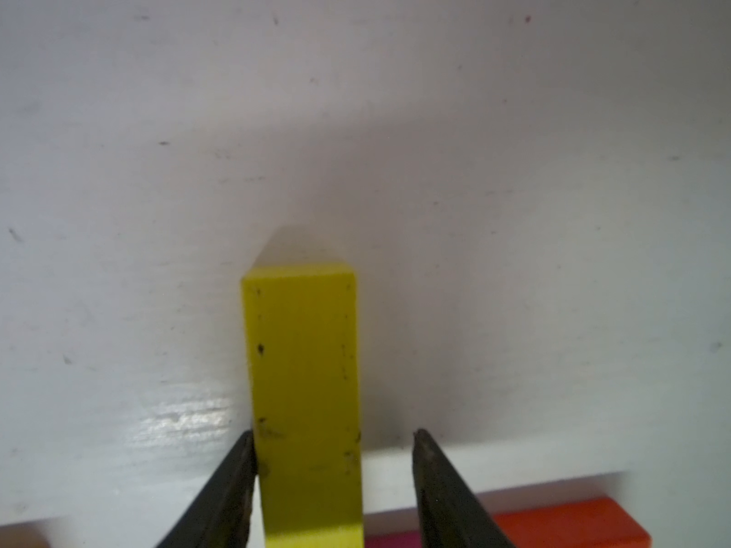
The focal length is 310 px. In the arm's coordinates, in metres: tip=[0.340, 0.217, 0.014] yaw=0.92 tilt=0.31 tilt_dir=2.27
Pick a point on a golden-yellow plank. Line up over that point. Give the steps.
Golden-yellow plank: pixel (299, 301)
Where the gripper would land: (331, 447)
Gap right in the picture ≈ -0.009 m
Gap up in the picture ≈ 0.047 m
Picture right, in the arm's axes = (cos(yaw), sin(yaw)) = (cos(0.92), sin(0.92)) = (0.606, 0.796)
Picture up, in the arm's axes = (-sin(yaw), cos(yaw)) = (-0.796, 0.606)
Move = gap right × picture right + gap up × picture up = -0.009 × (0.606, 0.796) + 0.047 × (-0.796, 0.606) = (-0.043, 0.021) m
New position = tip + move = (0.340, 0.217) + (-0.043, 0.021) = (0.297, 0.238) m
Distance to move = √((-0.043)² + 0.021²) = 0.048 m
Lined up already (within 0.02 m)? 0.048 ≥ 0.02, so no
